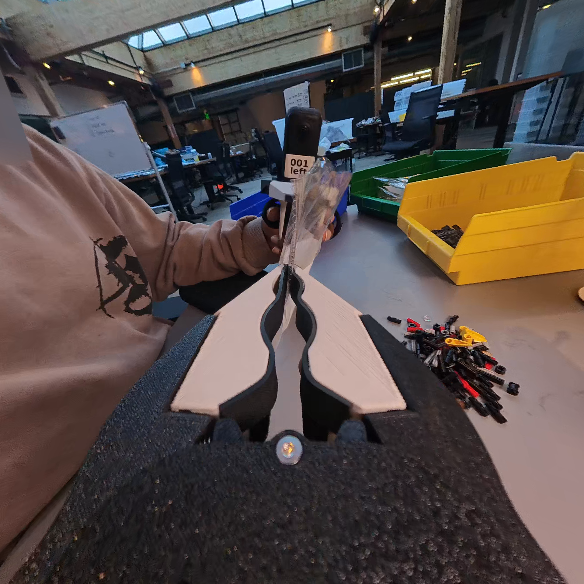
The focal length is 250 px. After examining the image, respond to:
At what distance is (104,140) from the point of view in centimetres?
251.8

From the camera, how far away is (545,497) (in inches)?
5.88

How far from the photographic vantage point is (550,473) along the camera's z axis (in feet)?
0.519

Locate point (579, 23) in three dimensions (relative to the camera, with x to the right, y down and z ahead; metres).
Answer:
(3.995, -3.729, 3.400)

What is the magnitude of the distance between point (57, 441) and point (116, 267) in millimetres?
210

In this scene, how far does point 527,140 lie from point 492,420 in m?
6.682

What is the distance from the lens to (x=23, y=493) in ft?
0.587

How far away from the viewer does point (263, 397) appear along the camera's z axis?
0.230 feet

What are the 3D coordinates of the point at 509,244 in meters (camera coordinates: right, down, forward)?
(0.262, -0.058, 0.294)

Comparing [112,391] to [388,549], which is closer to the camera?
[388,549]

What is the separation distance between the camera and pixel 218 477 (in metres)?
0.047

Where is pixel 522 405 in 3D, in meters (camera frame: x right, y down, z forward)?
(0.184, 0.090, 0.195)

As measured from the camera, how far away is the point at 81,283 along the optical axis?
0.275m

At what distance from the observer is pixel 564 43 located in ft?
11.882

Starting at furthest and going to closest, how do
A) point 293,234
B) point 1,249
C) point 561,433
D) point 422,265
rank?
point 422,265, point 1,249, point 561,433, point 293,234

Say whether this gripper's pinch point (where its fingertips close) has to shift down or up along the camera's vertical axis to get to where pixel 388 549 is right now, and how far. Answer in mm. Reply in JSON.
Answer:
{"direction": "down", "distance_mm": 56}

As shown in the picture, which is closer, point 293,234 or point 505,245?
point 293,234

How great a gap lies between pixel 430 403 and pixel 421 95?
4.378 metres

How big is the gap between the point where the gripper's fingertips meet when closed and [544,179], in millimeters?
554

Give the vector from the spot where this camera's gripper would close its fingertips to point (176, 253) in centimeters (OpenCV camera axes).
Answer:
(-20.3, -5.4, 27.7)

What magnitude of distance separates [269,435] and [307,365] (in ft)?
0.566

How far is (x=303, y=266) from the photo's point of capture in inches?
6.04

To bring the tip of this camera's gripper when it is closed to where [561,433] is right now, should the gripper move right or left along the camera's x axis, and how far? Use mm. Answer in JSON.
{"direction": "right", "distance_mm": 193}

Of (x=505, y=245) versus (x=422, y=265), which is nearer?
(x=505, y=245)

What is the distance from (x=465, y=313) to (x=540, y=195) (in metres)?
0.349

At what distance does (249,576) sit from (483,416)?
0.751 ft

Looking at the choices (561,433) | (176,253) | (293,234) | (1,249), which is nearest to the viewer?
(293,234)
